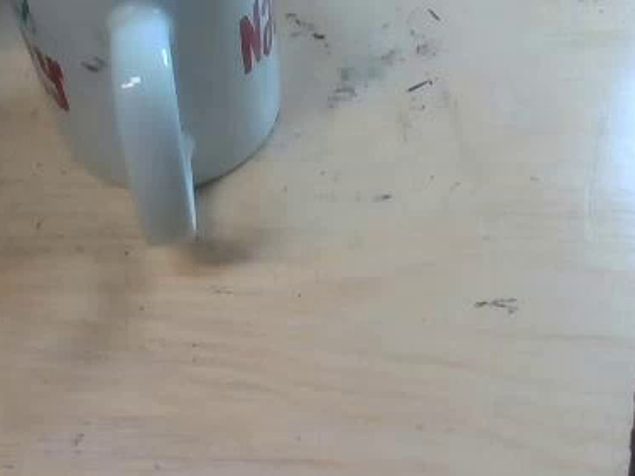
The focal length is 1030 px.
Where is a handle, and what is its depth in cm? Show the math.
Pixel: (156, 147)
Edges: (130, 4), (172, 240)
Size in the image = √((172 - 130)² + (240 - 4)²) = 240 px
Real size ≈ 6.7 cm
Depth = focal length × real size / size in the image = 1030 × 6.7 / 240 = 28.8 cm
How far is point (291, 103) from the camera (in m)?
0.365
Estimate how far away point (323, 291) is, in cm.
31.7
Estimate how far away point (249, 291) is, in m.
0.320
